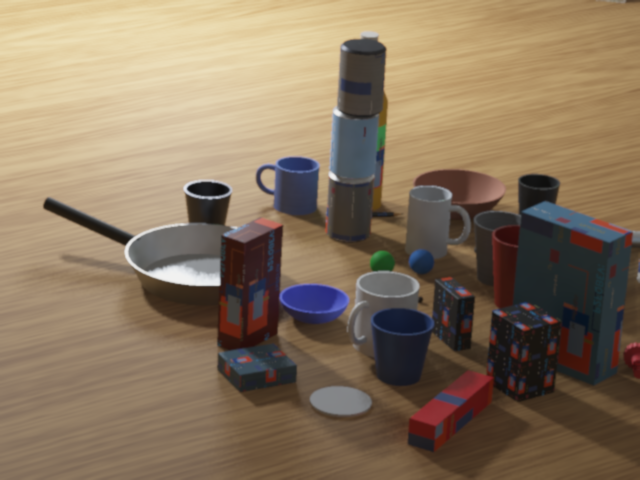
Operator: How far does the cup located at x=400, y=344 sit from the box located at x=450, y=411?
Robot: approximately 0.16 meters
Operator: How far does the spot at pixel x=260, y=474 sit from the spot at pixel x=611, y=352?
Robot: approximately 0.60 meters
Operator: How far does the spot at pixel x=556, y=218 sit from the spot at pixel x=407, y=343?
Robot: approximately 0.28 meters
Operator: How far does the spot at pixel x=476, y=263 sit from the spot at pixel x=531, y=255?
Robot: approximately 0.32 meters
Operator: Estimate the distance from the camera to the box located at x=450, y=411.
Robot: approximately 3.18 meters
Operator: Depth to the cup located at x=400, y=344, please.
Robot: approximately 3.30 meters
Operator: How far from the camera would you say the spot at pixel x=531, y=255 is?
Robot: approximately 3.38 meters
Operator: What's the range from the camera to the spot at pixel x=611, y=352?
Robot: approximately 3.38 meters
